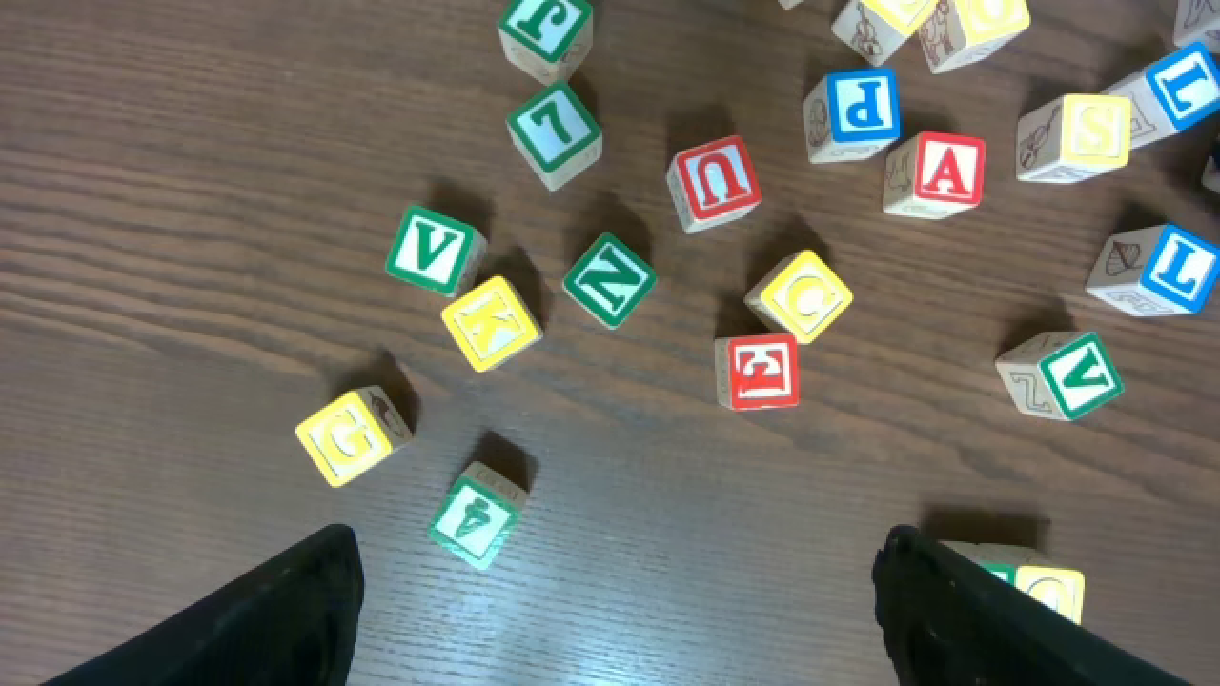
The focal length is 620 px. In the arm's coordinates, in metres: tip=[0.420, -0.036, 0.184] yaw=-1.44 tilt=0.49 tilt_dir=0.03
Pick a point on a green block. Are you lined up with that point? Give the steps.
Green block: at (612, 277)
Where the gripper would land: (588, 429)
Gap right in the picture: about 0.009 m
Gap up in the picture: about 0.066 m
Picture right, in the arm's axes = (cos(yaw), sin(yaw)) = (cos(-1.44), sin(-1.44)) = (0.130, -0.991)
Picture up, in the arm's axes = (-sin(yaw), cos(yaw)) = (0.991, 0.130)
Move = gap right * picture right + gap up * picture up = 0.009 * (0.130, -0.991) + 0.066 * (0.991, 0.130) = (0.067, 0.000) m
Target = tip + move = (0.420, -0.036) + (0.067, 0.000) = (0.487, -0.036) m
Length of the move = sqrt(0.067^2 + 0.000^2) = 0.067 m
Lined up (within 0.02 m)? 0.067 >= 0.02, so no
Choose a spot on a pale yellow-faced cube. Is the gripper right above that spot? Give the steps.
Pale yellow-faced cube: at (488, 321)
Where the gripper would land: (588, 429)
Gap right in the picture: about -0.041 m
Gap up in the picture: about 0.048 m
Picture right, in the arm's axes = (cos(yaw), sin(yaw)) = (cos(-1.44), sin(-1.44)) = (0.130, -0.991)
Picture up, in the arm's axes = (-sin(yaw), cos(yaw)) = (0.991, 0.130)
Move = gap right * picture right + gap up * picture up = -0.041 * (0.130, -0.991) + 0.048 * (0.991, 0.130) = (0.042, 0.047) m
Target = tip + move = (0.420, -0.036) + (0.042, 0.047) = (0.462, 0.011) m
Length of the move = sqrt(0.042^2 + 0.047^2) = 0.063 m
Lined up (within 0.02 m)? 0.063 >= 0.02, so no
